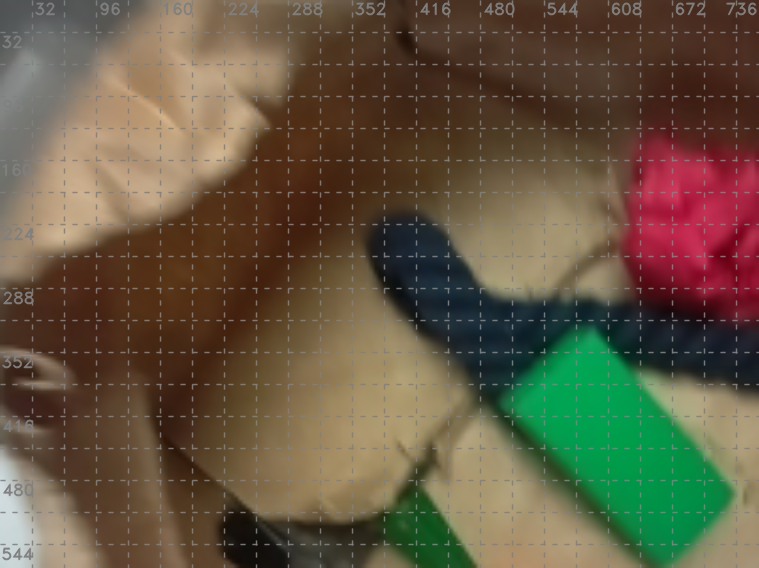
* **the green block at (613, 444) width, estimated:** 3 cm
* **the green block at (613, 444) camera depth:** 18 cm
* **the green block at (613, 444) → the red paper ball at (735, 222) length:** 6 cm
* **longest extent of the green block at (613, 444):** 6 cm
